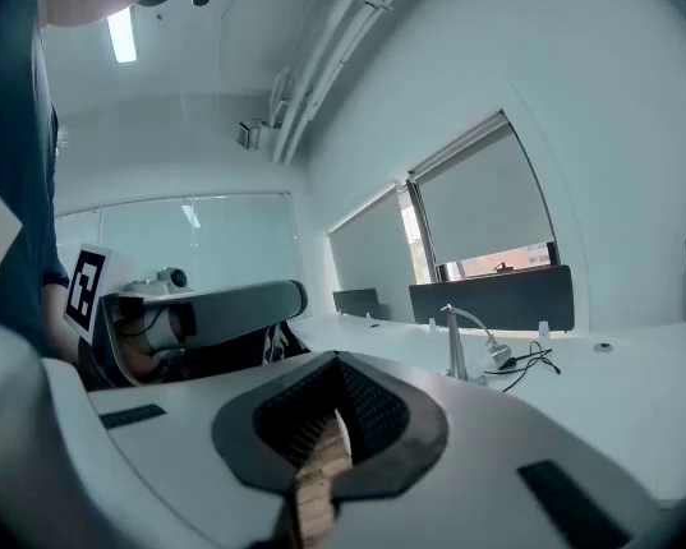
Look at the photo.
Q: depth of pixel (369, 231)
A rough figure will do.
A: 1.71 m
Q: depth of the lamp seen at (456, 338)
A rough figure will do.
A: 0.47 m
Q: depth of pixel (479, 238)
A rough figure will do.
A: 0.95 m
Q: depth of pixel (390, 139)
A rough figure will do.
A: 1.17 m
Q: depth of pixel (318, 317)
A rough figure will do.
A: 2.14 m
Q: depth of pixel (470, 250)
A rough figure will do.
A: 1.01 m
